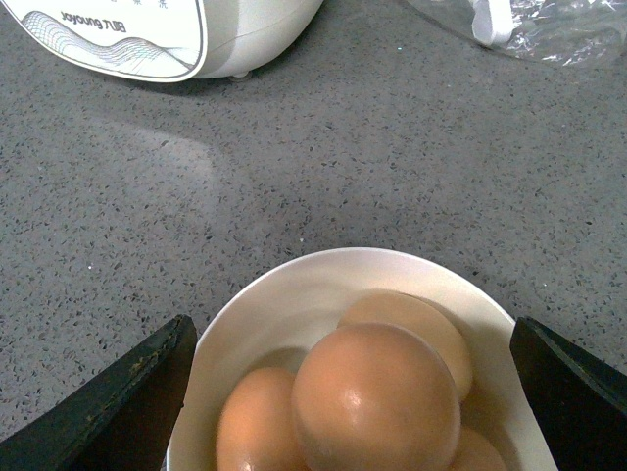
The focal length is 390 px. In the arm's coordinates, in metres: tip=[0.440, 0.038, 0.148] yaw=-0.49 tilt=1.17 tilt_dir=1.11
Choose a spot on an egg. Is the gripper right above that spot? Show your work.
Egg: at (375, 404)
Where the gripper would land: (345, 329)
Offset right in the image ≈ 0.007 m
Offset up in the image ≈ -0.019 m
Image right, in the arm's axes = (cos(yaw), sin(yaw)) = (cos(-0.49), sin(-0.49)) = (0.882, -0.471)
Image up, in the arm's axes = (-sin(yaw), cos(yaw)) = (0.471, 0.882)
Move = offset right × image right + offset up × image up = 0.007 × (0.882, -0.471) + (-0.019) × (0.471, 0.882) = (-0.003, -0.020) m
Target = tip + move = (0.440, 0.038) + (-0.003, -0.020) = (0.437, 0.018) m
Distance to move = √((-0.003)² + (-0.020)²) = 0.02022 m
Lined up (within 0.02 m)? 0.02022 ≥ 0.02, so no
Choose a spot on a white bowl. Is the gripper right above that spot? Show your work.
White bowl: at (277, 318)
Where the gripper would land: (345, 329)
Offset right in the image ≈ -0.025 m
Offset up in the image ≈ 0.023 m
Image right, in the arm's axes = (cos(yaw), sin(yaw)) = (cos(-0.49), sin(-0.49)) = (0.882, -0.471)
Image up, in the arm's axes = (-sin(yaw), cos(yaw)) = (0.471, 0.882)
Move = offset right × image right + offset up × image up = -0.025 × (0.882, -0.471) + 0.023 × (0.471, 0.882) = (-0.011, 0.032) m
Target = tip + move = (0.440, 0.038) + (-0.011, 0.032) = (0.429, 0.070) m
Distance to move = √((-0.011)² + 0.032²) = 0.034 m
Lined up (within 0.02 m)? 0.034 ≥ 0.02, so no
